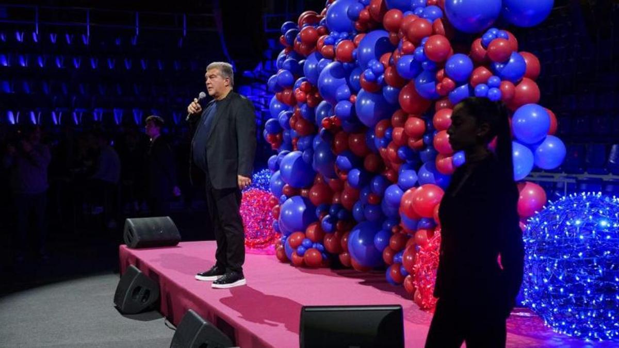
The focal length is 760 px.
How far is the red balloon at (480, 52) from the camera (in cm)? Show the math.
Edges: (478, 37), (478, 63)
Physical size ≈ 13.7 cm
Size in the image = 63 - 37 = 26 px
Distance = focal length × physical size / size in the image = 760 × 13.7 / 26 = 400.5 cm
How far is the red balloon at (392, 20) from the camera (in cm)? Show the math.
Edges: (393, 8), (393, 32)
Physical size ≈ 14.0 cm
Size in the image = 32 - 8 = 24 px
Distance = focal length × physical size / size in the image = 760 × 14.0 / 24 = 443.3 cm
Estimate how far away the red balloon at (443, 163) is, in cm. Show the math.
Edges: (445, 155), (445, 174)
Physical size ≈ 10.4 cm
Size in the image = 174 - 155 = 19 px
Distance = focal length × physical size / size in the image = 760 × 10.4 / 19 = 416.0 cm
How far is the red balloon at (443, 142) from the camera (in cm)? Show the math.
Edges: (438, 131), (446, 155)
Physical size ≈ 13.3 cm
Size in the image = √((446 - 438)² + (155 - 131)²) = 25 px
Distance = focal length × physical size / size in the image = 760 × 13.3 / 25 = 404.3 cm
